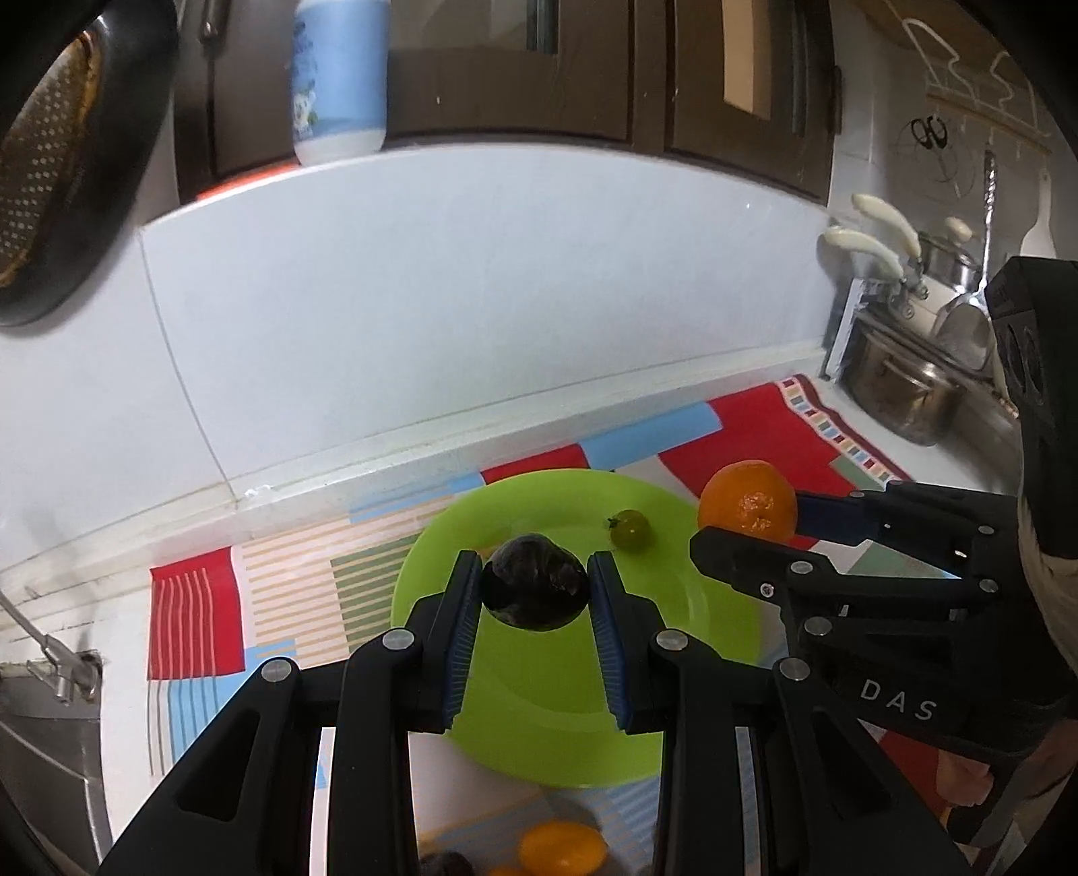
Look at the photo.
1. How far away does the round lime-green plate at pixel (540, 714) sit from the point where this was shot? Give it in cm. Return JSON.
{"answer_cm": 18.3}
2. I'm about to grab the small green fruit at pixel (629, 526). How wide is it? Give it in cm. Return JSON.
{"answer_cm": 2.8}
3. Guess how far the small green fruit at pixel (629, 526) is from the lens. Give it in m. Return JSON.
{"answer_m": 0.260}
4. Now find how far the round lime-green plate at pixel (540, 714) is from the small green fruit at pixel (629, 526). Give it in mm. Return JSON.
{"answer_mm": 130}
